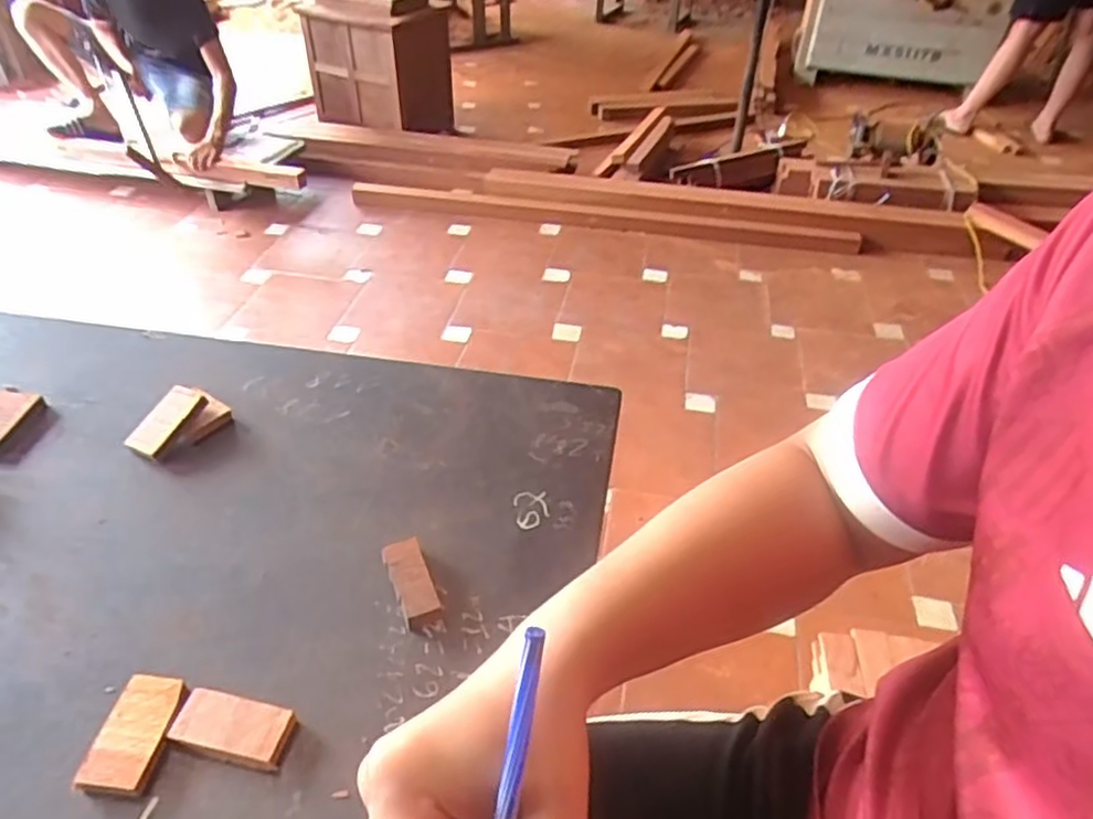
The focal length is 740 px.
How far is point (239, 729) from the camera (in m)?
0.356
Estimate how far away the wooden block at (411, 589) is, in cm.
43.0
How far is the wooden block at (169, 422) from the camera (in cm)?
51.8
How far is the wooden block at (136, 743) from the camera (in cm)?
36.1
